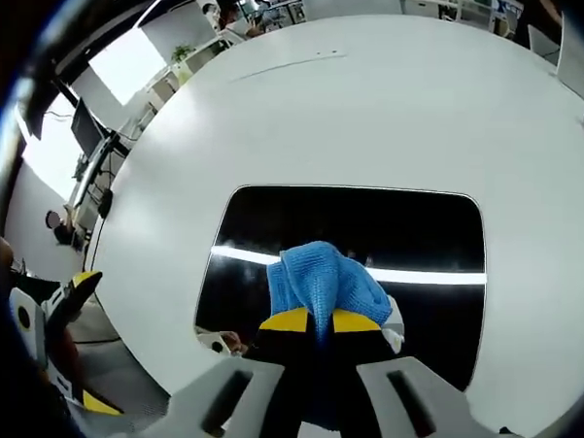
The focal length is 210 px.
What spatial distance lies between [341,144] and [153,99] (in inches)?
193.22

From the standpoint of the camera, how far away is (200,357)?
0.486ft

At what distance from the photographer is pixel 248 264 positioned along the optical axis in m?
0.17

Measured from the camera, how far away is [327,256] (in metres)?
0.11

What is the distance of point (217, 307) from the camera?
159 millimetres

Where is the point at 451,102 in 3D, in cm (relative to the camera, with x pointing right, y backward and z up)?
(19.8, -16.7, 15.0)

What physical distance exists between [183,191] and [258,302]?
0.652 feet

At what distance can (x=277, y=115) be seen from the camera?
0.26 meters

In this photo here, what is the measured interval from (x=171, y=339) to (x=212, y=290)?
3.58 inches

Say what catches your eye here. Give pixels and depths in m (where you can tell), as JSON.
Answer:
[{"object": "flat dark mirror", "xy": [356, 224]}, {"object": "soft blue cloth", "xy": [322, 278], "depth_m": 0.102}]

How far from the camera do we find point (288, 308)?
111 mm

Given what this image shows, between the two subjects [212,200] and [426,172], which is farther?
[212,200]

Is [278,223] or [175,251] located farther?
[175,251]

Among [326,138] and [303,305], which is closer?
[303,305]

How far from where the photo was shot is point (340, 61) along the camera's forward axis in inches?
11.33

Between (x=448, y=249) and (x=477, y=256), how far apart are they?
0.087 ft

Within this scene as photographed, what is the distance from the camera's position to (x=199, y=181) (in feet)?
0.83

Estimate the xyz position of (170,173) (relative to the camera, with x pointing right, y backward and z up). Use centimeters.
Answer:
(-21.2, -30.3, 7.8)
